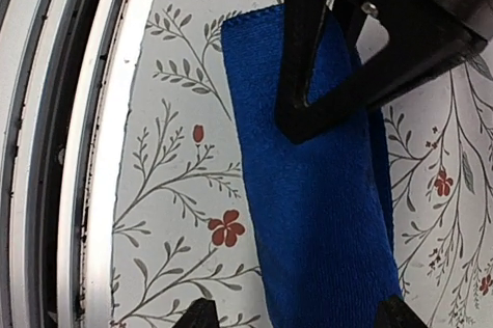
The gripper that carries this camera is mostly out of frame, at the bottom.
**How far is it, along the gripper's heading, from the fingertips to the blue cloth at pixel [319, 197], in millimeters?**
Moving straight along its axis, the tool tip reaches the level of the blue cloth at pixel [319, 197] after 46 millimeters.

